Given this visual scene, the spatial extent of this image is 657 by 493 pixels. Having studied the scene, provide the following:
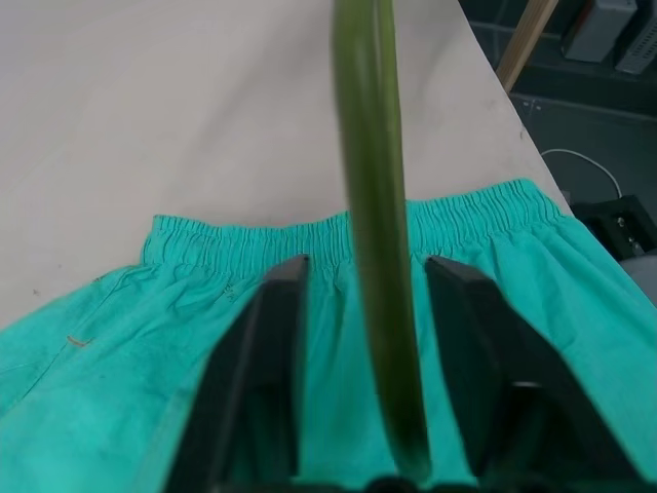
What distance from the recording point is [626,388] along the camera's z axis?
0.170m

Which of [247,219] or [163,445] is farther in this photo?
[247,219]

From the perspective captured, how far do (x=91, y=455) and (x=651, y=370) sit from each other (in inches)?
9.35

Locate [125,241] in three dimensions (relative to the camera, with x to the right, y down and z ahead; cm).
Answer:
(-11.0, -0.3, 22.1)

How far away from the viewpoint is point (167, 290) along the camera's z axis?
0.184m

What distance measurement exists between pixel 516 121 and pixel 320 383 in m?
0.220

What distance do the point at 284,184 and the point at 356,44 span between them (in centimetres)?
16.9

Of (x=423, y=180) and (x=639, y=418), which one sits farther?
(x=423, y=180)

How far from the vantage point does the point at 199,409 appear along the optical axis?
0.071 metres

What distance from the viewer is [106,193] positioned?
0.773 ft

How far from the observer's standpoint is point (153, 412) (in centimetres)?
16.2

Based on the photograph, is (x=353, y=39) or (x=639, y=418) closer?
(x=353, y=39)

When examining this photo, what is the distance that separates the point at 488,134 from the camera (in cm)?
26.4

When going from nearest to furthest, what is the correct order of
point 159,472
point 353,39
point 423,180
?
point 353,39, point 159,472, point 423,180

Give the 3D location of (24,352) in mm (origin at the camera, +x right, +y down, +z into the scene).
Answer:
(-133, 47, 176)

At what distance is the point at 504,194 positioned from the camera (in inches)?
8.12

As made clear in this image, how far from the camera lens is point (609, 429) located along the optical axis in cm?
6.6

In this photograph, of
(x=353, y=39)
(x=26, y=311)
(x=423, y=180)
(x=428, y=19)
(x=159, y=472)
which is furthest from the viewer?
(x=428, y=19)

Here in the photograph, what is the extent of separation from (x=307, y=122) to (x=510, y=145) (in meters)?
0.133

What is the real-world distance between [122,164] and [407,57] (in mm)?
214

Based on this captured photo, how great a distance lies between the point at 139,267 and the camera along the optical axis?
0.190m

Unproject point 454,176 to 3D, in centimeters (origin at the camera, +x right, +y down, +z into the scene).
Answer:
(7.8, -4.3, 24.7)

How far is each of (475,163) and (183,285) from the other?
7.33 inches
